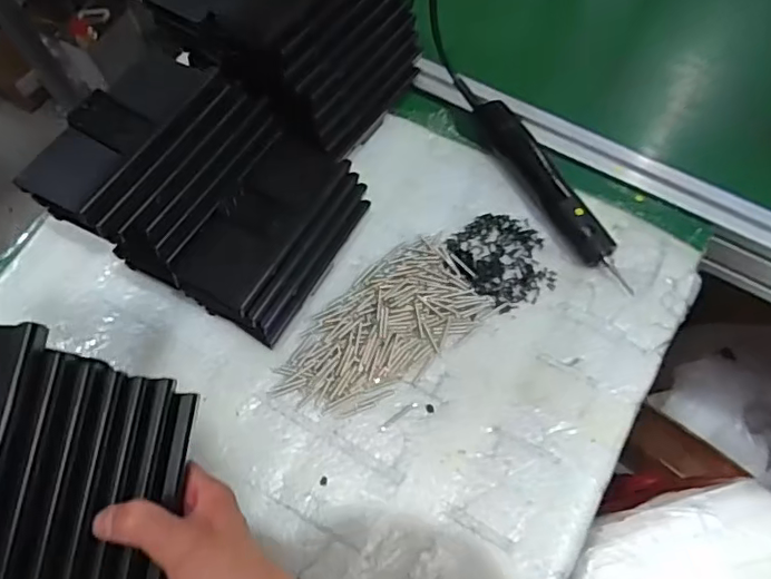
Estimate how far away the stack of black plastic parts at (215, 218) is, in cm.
55.8
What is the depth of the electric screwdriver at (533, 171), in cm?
61.0
